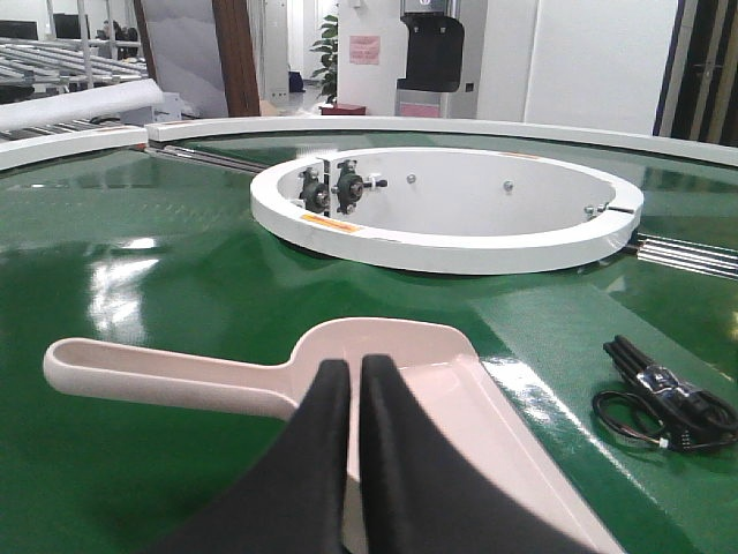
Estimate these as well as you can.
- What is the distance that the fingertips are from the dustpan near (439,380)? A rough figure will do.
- 33 cm
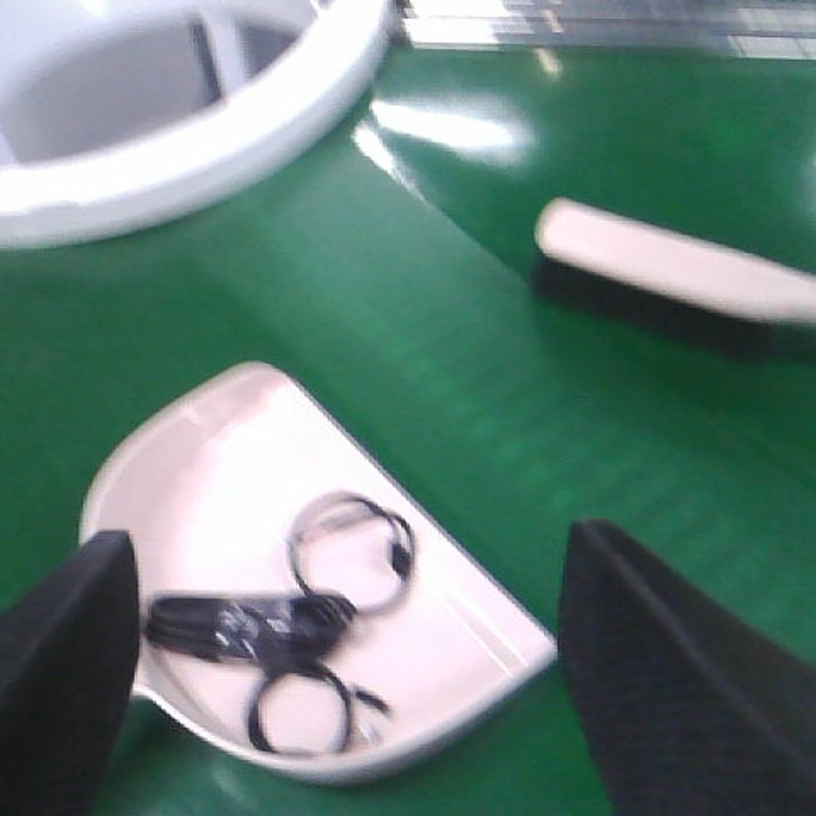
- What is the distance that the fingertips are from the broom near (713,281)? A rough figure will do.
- 41 cm
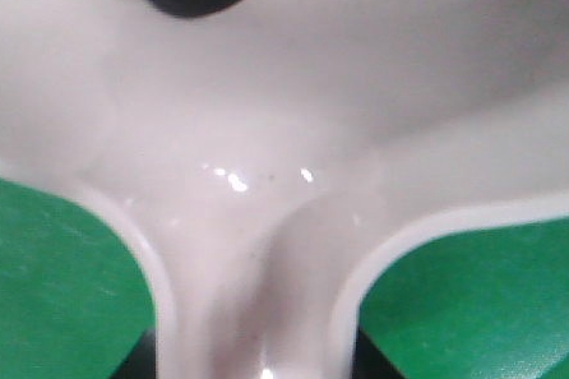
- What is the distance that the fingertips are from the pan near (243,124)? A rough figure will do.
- 5 cm
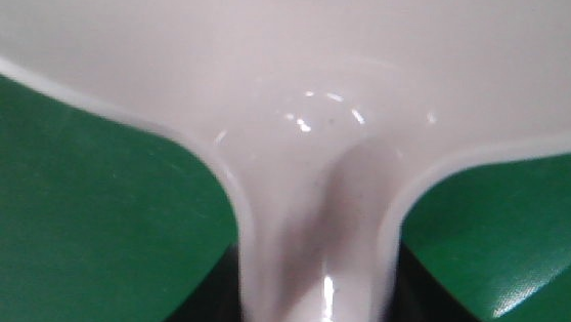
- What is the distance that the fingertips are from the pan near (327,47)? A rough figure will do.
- 5 cm
